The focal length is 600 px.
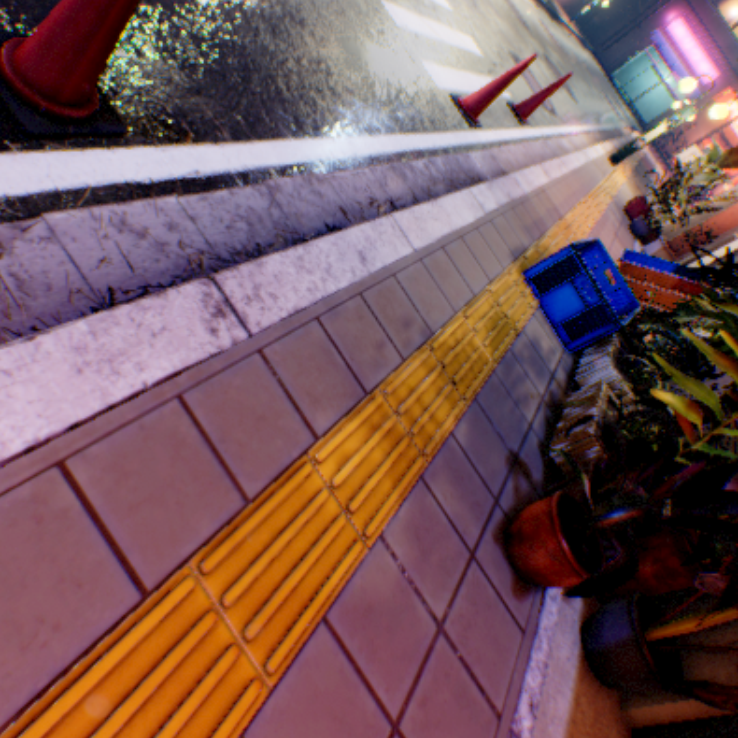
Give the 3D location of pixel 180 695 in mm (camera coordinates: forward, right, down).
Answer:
(1250, -369, 631)

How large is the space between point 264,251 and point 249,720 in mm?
1604

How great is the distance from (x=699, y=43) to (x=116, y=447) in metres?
46.1

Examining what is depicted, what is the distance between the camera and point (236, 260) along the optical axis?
223 cm

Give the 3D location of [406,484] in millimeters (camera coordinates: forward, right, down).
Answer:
(2062, 126, 378)

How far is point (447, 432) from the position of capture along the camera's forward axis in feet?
7.95

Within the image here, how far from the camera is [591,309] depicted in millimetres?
3879

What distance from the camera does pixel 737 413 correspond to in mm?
2169

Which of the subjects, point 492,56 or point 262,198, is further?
point 492,56

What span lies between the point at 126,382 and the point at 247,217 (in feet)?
3.81

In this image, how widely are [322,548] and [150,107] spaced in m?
1.78

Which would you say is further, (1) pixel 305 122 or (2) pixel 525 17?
(2) pixel 525 17

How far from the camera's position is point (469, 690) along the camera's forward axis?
1.88 meters

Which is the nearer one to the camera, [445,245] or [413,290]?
[413,290]

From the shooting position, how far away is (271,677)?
1.41 metres

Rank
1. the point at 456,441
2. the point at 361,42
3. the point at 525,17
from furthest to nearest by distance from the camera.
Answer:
the point at 525,17
the point at 361,42
the point at 456,441

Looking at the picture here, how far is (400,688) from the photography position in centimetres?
168

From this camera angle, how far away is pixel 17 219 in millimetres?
1648

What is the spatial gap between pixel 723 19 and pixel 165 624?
46.6 metres

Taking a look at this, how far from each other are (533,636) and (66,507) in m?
1.71

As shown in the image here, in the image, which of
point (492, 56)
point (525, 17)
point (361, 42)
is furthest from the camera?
point (525, 17)

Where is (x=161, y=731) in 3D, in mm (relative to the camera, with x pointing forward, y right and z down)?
(1190, -383, 662)

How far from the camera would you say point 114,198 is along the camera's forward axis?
1.94m
